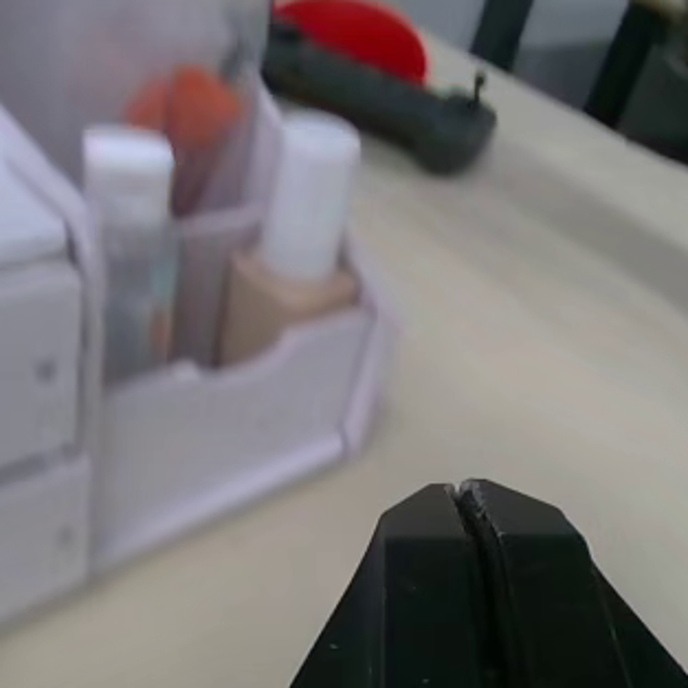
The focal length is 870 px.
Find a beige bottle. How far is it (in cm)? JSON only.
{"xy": [286, 282], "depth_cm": 26.9}
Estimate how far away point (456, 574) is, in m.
0.073
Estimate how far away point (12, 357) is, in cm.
17.9
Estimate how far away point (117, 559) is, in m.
0.253
